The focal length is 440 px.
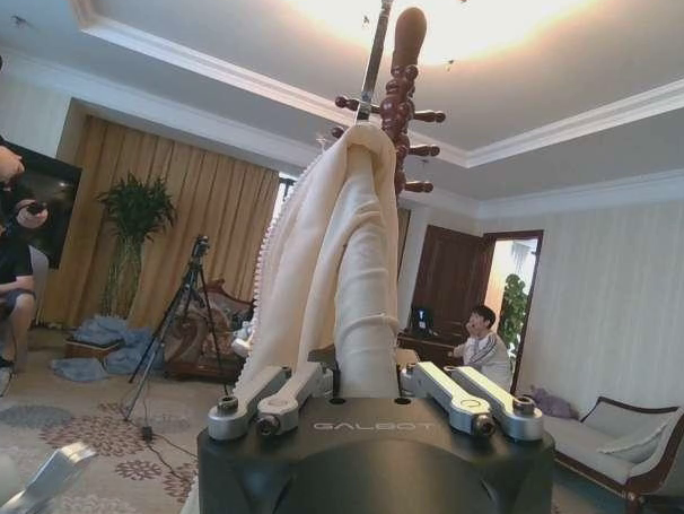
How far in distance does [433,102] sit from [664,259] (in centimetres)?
209.7

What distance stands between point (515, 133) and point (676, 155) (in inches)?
42.84

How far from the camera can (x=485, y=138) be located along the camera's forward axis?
3743 mm

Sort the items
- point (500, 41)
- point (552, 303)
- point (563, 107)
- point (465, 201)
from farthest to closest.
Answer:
point (465, 201) → point (552, 303) → point (563, 107) → point (500, 41)

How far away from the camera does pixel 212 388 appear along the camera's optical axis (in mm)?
3549

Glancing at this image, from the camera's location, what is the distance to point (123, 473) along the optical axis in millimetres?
1972

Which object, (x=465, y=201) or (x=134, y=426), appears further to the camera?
(x=465, y=201)

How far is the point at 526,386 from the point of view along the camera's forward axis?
4.279 metres

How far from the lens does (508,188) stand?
4.567m

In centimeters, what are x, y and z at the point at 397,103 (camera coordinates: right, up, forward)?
(12.9, 35.5, 101.7)

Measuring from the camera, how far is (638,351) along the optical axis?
334.9cm

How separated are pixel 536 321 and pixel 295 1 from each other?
3537 millimetres

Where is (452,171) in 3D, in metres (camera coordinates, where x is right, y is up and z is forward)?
(1.093, 0.853, 4.388)

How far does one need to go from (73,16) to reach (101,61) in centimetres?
62.0

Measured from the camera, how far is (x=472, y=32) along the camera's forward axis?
1.962 metres

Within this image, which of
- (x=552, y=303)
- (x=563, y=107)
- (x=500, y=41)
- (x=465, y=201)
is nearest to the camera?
(x=500, y=41)

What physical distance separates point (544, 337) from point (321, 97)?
9.841ft

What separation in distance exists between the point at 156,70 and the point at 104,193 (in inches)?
55.31

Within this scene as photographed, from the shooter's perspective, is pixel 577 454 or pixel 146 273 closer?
pixel 577 454

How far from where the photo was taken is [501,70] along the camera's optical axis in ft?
8.866

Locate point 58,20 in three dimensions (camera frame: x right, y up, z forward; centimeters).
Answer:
(-186.1, 154.9, 284.7)

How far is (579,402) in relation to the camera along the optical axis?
371.3 centimetres

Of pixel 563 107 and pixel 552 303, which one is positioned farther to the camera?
pixel 552 303
